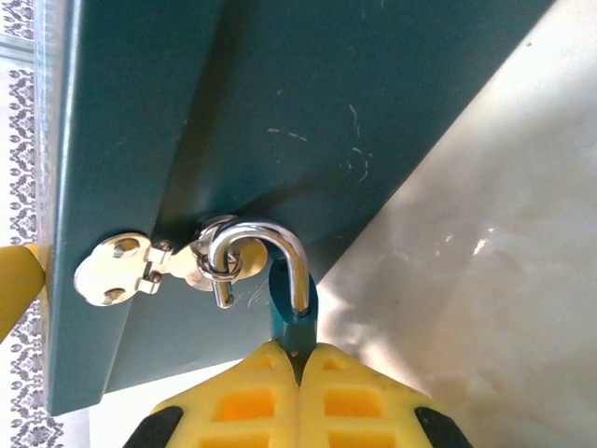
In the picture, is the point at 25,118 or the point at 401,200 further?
the point at 25,118

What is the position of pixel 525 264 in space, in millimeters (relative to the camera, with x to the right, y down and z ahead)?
(44, 7, 71)

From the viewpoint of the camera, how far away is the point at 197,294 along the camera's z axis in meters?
0.093

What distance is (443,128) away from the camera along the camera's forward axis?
0.082 m

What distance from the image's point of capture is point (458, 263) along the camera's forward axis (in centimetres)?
8.2

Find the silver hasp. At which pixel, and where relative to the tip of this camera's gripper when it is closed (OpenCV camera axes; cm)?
(140,271), offset (-3.1, -2.7, -2.3)

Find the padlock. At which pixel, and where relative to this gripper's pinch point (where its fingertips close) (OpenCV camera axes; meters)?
[299,289], offset (0.000, -0.022, -0.013)

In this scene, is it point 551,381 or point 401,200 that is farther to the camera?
point 401,200

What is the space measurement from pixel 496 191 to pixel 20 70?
2.756ft

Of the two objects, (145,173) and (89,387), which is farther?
(89,387)

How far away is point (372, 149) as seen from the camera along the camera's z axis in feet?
0.249

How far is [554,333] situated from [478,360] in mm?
17

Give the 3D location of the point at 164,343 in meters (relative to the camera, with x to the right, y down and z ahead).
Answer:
(-0.040, 0.034, 0.110)

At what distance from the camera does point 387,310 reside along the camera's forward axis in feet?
0.325

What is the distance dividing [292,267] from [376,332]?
0.040m

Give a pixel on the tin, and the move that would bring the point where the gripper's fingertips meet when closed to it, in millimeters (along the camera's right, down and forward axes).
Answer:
[280,112], offset (-4, -54, -34)

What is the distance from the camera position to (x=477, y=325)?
0.259 feet

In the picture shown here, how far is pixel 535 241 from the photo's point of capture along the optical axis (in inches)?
2.74

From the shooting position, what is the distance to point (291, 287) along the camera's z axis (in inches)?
3.18

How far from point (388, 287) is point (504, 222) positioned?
35mm
